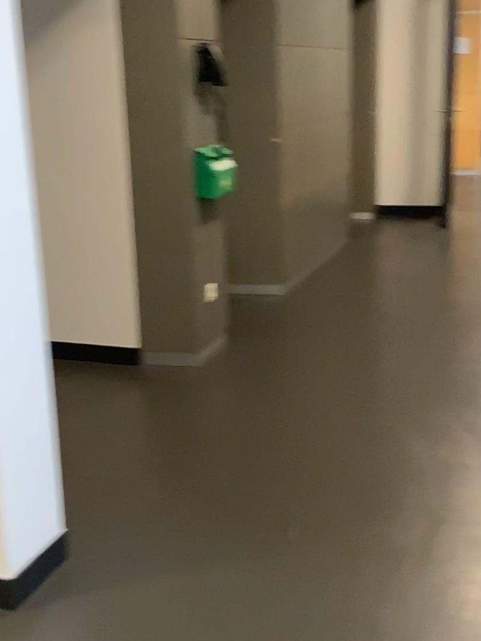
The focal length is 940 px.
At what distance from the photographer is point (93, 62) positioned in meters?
4.48

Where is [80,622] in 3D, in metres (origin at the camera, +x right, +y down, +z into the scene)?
(-0.43, 0.82, 2.57)

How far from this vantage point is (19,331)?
8.64 feet

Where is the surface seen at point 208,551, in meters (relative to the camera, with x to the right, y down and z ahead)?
(-0.10, 0.72, 2.91)

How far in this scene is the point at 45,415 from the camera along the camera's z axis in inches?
112

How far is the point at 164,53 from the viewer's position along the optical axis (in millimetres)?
4410

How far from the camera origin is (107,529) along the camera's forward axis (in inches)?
121

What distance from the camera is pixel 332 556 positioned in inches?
112

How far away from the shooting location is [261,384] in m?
4.44

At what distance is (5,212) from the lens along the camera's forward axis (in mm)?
2539

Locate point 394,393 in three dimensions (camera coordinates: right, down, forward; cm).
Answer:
(70, 33, 425)

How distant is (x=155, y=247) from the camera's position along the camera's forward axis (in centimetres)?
463
